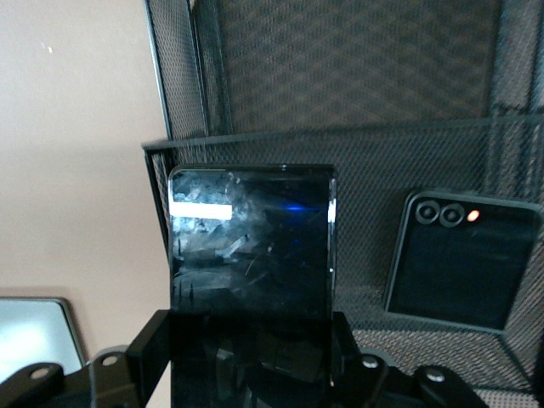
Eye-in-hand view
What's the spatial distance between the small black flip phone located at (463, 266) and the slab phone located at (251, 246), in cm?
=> Close to 13.2 cm.
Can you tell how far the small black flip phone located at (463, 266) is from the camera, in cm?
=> It's about 19.0 cm away.
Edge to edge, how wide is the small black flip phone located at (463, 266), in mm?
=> About 73 mm across.
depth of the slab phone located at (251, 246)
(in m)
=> About 0.138 m from the camera.
